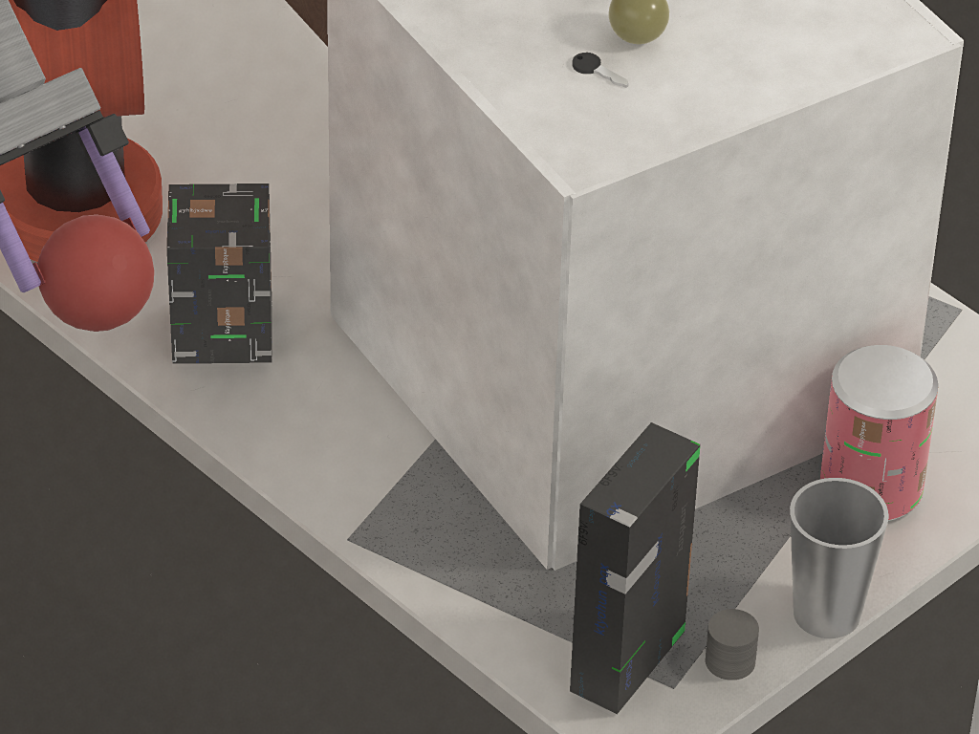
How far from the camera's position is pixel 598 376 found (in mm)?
2544

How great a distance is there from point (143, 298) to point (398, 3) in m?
0.263

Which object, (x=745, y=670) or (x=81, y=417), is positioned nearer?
(x=745, y=670)

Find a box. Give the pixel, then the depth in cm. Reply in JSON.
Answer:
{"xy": [633, 567], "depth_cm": 246.8}

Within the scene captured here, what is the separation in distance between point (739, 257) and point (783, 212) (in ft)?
0.138

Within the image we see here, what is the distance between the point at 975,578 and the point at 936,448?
113.9 centimetres

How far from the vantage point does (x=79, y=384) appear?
4.043 m

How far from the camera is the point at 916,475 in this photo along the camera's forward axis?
2671 millimetres

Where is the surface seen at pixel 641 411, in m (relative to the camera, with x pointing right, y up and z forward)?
(0.104, -0.030, 2.594)

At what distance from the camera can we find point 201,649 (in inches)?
148.55

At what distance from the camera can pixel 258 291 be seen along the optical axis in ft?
9.022

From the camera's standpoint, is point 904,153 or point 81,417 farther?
point 81,417

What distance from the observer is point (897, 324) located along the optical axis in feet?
8.839

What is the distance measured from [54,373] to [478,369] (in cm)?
149.4

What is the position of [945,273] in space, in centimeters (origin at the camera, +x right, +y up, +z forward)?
(50.3, 10.3, 420.0)

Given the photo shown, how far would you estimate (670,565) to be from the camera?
253.1 cm

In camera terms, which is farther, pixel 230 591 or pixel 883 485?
pixel 230 591

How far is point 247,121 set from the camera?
300.0cm
